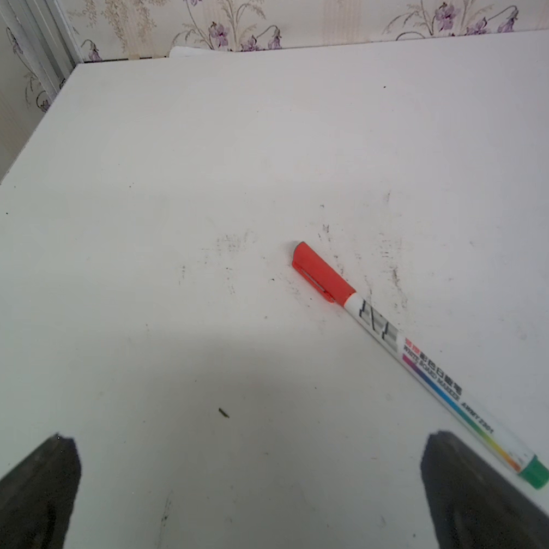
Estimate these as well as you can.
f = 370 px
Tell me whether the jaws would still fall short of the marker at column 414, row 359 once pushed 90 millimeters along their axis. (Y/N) N.
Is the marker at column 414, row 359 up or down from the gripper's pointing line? down
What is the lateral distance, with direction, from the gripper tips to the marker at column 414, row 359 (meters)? right 0.076
